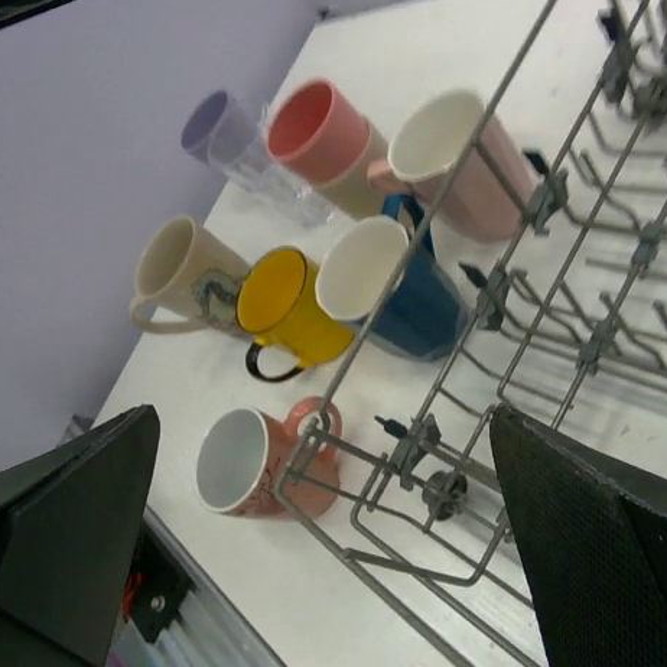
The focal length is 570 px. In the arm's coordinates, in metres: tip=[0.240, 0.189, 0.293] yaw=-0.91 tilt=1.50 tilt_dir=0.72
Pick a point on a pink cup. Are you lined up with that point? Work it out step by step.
Pink cup: at (316, 136)
Spot straight below the gripper: (618, 568)
Offset right in the image ≈ -0.101 m
Offset up in the image ≈ 0.310 m
Image right, in the arm's axes = (cos(yaw), sin(yaw)) = (cos(-0.91), sin(-0.91)) = (0.614, -0.790)
Image up, in the arm's axes = (-sin(yaw), cos(yaw)) = (0.790, 0.614)
Move = offset right · image right + offset up · image up = -0.101 · (0.614, -0.790) + 0.310 · (0.790, 0.614) = (0.183, 0.270) m
New position = tip + move = (0.240, 0.189) + (0.183, 0.270) = (0.423, 0.459) m
Length of the move = √(0.183² + 0.270²) = 0.326 m
Lined up (within 0.02 m)? 0.326 ≥ 0.02, so no
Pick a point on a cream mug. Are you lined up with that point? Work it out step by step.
Cream mug: at (191, 276)
Spot straight below the gripper: (618, 568)
Offset right in the image ≈ -0.274 m
Offset up in the image ≈ 0.272 m
Image right, in the arm's axes = (cos(yaw), sin(yaw)) = (cos(-0.91), sin(-0.91)) = (0.614, -0.790)
Image up, in the arm's axes = (-sin(yaw), cos(yaw)) = (0.790, 0.614)
Move = offset right · image right + offset up · image up = -0.274 · (0.614, -0.790) + 0.272 · (0.790, 0.614) = (0.047, 0.383) m
New position = tip + move = (0.240, 0.189) + (0.047, 0.383) = (0.287, 0.572) m
Length of the move = √(0.047² + 0.383²) = 0.386 m
Lined up (within 0.02 m)? 0.386 ≥ 0.02, so no
